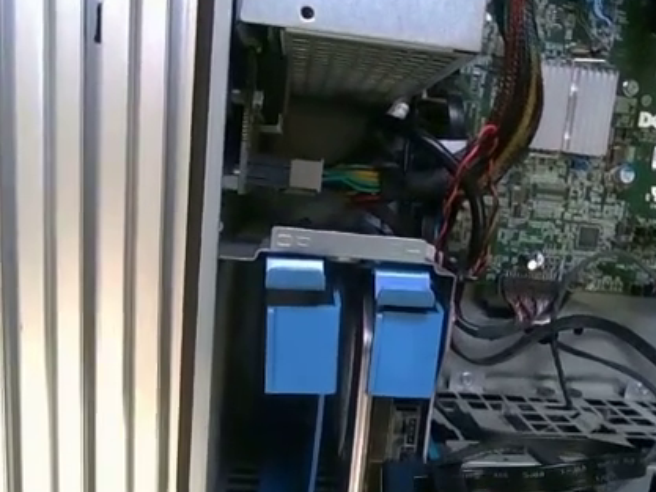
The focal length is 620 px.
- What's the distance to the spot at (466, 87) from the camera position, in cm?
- Around 30.1 cm.
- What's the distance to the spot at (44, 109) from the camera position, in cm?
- Around 32.2 cm.
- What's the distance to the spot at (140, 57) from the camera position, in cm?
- Around 32.4 cm.
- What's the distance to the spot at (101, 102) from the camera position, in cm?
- Around 32.5 cm.
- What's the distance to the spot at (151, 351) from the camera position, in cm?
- Around 34.1 cm.
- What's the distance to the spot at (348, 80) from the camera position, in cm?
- Around 23.0 cm.
